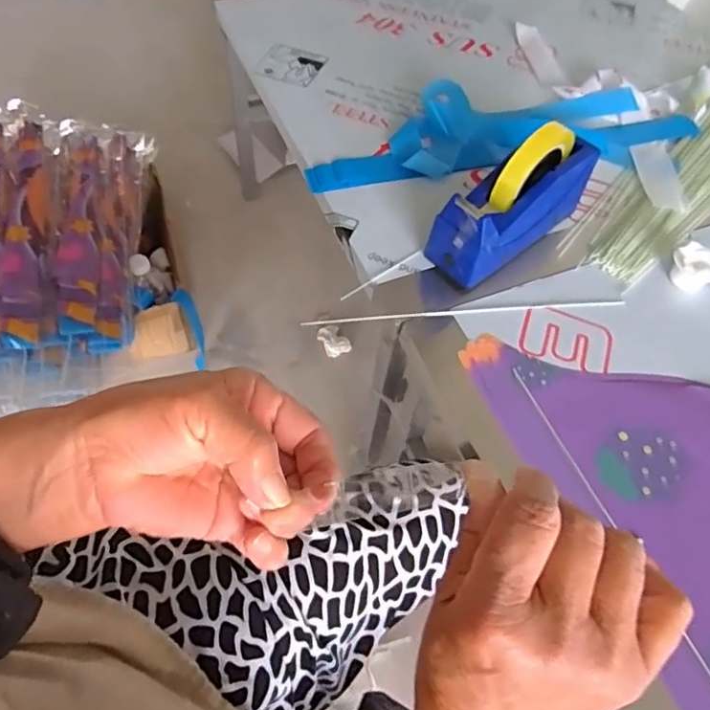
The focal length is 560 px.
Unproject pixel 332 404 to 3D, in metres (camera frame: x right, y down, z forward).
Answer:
(-0.045, 0.096, 1.099)

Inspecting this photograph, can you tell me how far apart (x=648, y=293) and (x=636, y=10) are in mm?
660

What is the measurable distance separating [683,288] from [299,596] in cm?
53.2

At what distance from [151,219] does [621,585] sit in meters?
1.07

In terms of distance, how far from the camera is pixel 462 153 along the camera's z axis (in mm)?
737

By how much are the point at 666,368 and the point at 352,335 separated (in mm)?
631

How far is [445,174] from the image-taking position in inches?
28.09

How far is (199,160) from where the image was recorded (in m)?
1.37

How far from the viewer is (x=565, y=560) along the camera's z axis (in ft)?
0.70

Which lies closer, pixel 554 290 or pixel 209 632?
pixel 209 632

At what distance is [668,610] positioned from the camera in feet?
0.72

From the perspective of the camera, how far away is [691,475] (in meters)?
0.53

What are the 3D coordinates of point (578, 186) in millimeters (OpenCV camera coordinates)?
(256, -195, 644)

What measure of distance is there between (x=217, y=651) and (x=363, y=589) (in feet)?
0.37

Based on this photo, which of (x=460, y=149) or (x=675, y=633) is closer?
(x=675, y=633)

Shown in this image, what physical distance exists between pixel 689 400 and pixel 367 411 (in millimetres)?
589

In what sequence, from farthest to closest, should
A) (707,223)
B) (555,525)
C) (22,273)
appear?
(22,273) → (707,223) → (555,525)

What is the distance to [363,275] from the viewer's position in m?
0.64

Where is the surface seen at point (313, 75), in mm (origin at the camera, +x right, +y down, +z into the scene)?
(-63, -423, 827)

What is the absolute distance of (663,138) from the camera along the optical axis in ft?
2.60

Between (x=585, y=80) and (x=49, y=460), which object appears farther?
(x=585, y=80)

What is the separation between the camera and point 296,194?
4.314 feet

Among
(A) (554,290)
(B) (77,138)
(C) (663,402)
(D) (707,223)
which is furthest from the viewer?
(B) (77,138)
